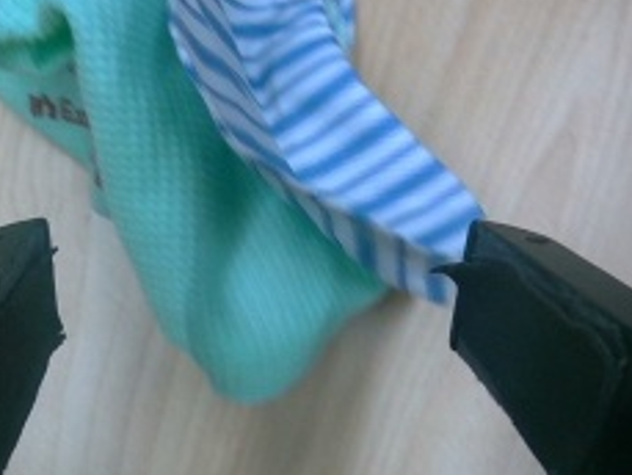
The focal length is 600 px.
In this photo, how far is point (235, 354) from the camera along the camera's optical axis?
14.1cm

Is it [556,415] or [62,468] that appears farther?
[62,468]

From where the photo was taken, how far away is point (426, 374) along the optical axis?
0.177m

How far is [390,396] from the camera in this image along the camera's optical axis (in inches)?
6.90

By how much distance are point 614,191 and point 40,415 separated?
18.2cm

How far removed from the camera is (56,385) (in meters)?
0.175

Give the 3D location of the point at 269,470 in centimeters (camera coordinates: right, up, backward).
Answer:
(-1.4, -6.8, -17.1)

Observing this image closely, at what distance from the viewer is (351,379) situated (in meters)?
0.176

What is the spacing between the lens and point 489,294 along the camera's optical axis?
99 mm

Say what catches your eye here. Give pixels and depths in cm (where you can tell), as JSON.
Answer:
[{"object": "blue-and-white striped sock", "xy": [318, 114]}, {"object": "mint-green sock", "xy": [180, 214], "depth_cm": 13.5}]

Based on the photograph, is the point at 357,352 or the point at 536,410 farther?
the point at 357,352

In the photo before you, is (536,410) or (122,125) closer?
(536,410)

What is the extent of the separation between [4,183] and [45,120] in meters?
0.026

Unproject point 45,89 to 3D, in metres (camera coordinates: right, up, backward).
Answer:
(-0.082, 0.045, -0.173)

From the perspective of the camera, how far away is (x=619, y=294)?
0.273 ft

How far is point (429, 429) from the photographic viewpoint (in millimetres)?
174

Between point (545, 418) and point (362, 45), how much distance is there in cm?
13.8

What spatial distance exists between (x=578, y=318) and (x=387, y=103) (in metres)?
0.121
